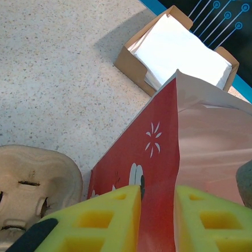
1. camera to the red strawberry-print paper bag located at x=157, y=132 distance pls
roughly 11.6 centimetres
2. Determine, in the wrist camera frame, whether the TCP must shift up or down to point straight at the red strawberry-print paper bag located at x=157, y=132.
up
